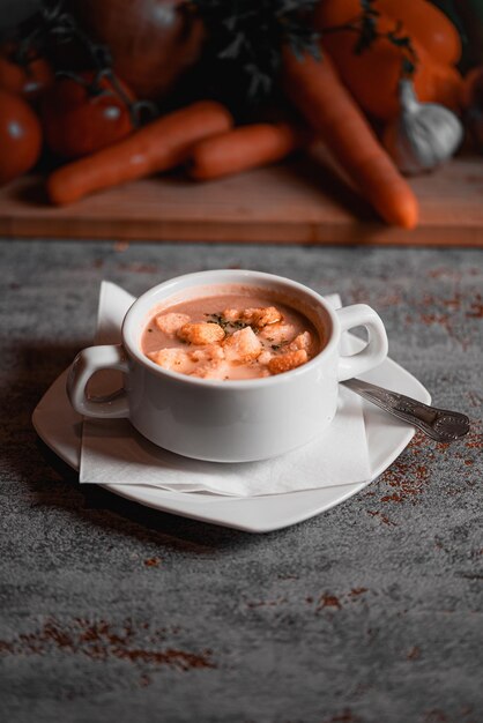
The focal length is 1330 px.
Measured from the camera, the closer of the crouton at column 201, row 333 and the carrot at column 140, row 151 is the crouton.
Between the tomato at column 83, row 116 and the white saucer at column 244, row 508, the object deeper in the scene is the tomato.
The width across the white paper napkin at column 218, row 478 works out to five inches.
